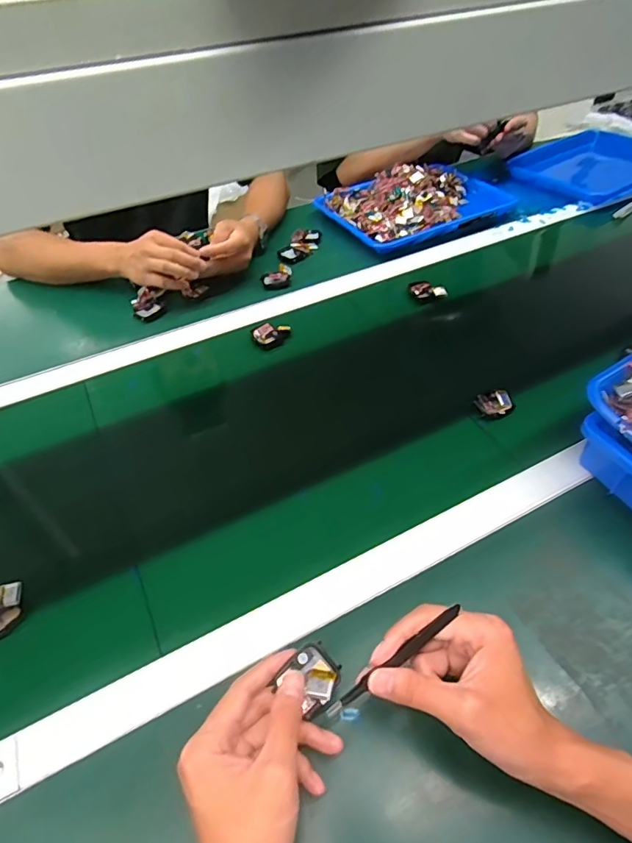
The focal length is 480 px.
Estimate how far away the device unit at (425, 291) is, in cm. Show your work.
Endpoints: (410, 295), (445, 287)
Physical size ≈ 5.7 cm
Size in the image = √((445 - 410)² + (295 - 287)²) = 36 px
Depth = focal length × physical size / size in the image = 480 × 5.7 / 36 = 76.0 cm
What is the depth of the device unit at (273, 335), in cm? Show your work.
Endpoints: (250, 334), (291, 334)
Physical size ≈ 5.9 cm
Size in the image = 291 - 250 = 41 px
Depth = focal length × physical size / size in the image = 480 × 5.9 / 41 = 69.1 cm
